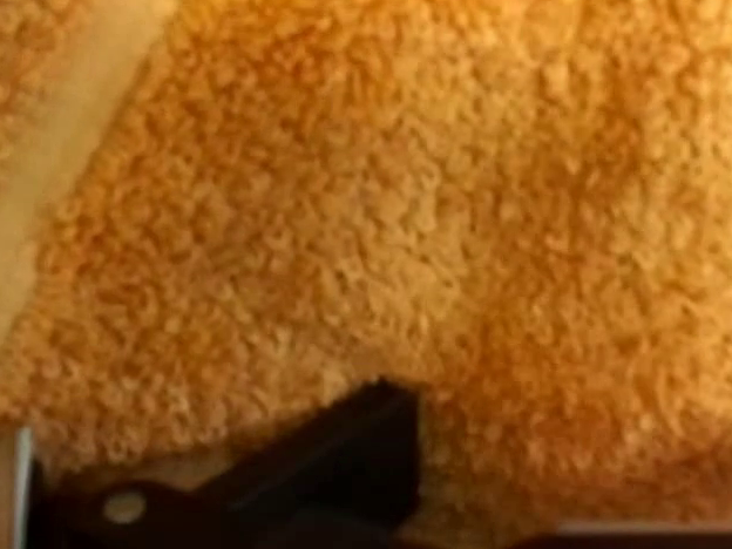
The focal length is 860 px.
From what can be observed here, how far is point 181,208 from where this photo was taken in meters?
0.123

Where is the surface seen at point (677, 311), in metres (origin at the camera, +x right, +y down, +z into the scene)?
(0.044, 0.005, 0.119)

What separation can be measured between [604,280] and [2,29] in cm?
8.8

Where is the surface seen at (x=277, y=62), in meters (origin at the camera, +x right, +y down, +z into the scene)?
(-0.012, -0.029, 0.119)

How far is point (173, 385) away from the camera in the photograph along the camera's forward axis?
12.5 cm

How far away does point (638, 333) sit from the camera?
120 mm

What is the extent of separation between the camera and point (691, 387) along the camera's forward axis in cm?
12.1

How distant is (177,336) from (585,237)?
0.060 m

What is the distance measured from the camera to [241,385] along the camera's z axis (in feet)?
0.413

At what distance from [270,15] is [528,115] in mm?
39

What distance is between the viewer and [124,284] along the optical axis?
0.125 metres

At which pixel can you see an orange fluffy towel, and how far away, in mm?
(516, 147), 122 mm

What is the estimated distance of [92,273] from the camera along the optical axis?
12.5 cm

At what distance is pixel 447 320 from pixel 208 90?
0.047 m

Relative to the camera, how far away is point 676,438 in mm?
123
